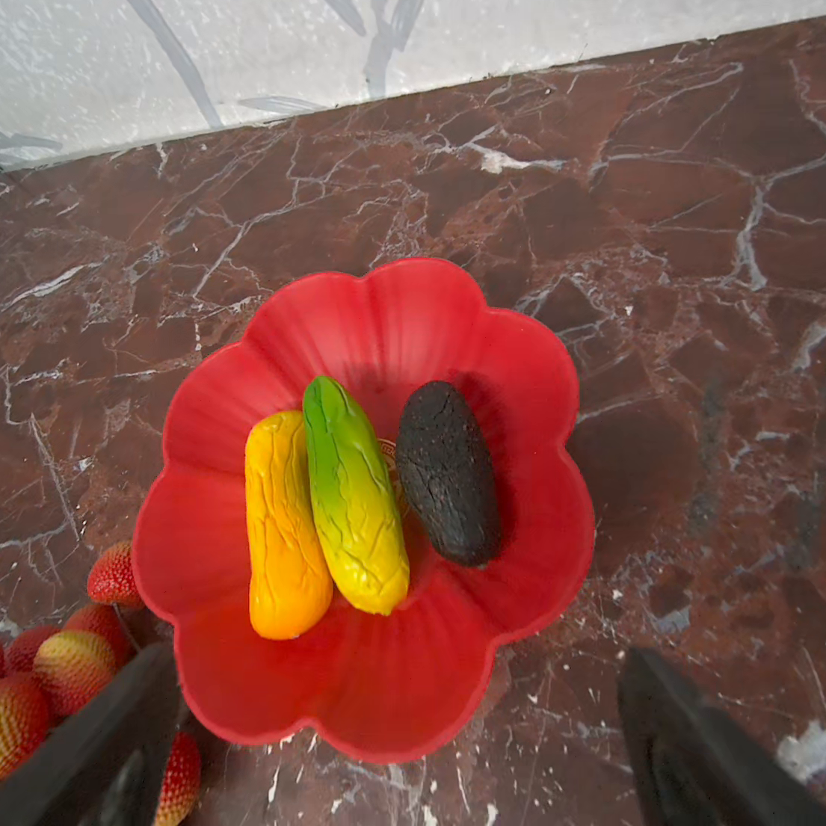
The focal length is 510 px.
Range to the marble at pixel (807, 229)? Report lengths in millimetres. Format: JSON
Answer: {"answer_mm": 303}
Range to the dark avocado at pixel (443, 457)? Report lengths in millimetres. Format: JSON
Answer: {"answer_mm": 255}
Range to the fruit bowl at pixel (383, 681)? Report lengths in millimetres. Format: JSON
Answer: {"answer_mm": 237}
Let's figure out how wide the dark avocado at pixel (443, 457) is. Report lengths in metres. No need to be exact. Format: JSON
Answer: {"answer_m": 0.05}
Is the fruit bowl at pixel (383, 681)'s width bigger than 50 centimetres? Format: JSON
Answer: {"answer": false}
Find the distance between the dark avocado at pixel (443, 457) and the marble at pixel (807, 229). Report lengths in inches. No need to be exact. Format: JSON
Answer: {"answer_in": 10}
